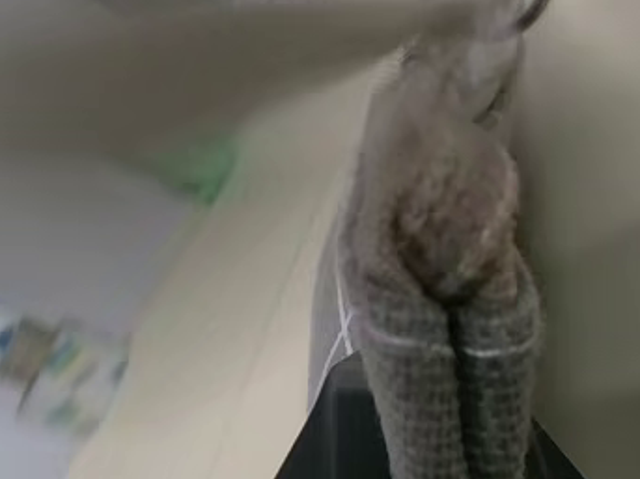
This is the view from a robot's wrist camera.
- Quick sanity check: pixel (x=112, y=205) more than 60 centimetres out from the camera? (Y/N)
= Y
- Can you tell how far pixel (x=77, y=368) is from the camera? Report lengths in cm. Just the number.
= 55.8
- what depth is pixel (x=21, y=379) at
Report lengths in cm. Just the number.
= 55.5
